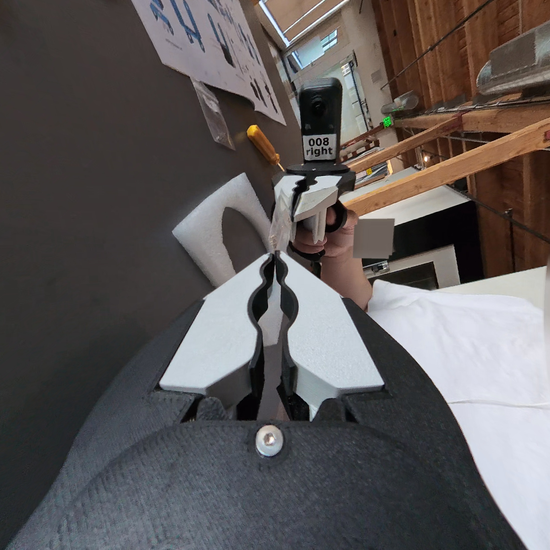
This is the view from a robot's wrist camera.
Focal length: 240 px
How far does point (122, 337) lie from the point of view of this shot? Use a full sentence. Looking through the camera, point (122, 337) is about 10.3 cm away.
Could you estimate how far point (293, 299) is from the camera? Use a full sentence. The image puts point (293, 299) at a depth of 9.8 cm.
What's the depth to point (393, 371)? Use a full sentence. Point (393, 371) is at a depth of 6.7 cm.
nearer the camera? point (178, 5) or point (182, 118)
Use a full sentence. Between point (178, 5) and point (182, 118), the one that comes first in depth is point (182, 118).
How far is point (411, 392) from me, looking through this camera? Use a full sentence. In camera coordinates, point (411, 392) has a depth of 6.2 cm.
How far into the scene is point (404, 458), counting from the camera? Use a full sentence. Point (404, 458) sits 4.7 cm from the camera.
How distant is point (178, 5) from point (293, 299)? Use a full sentence. A straight line from point (293, 299) to point (178, 5) would be 31.6 cm long.
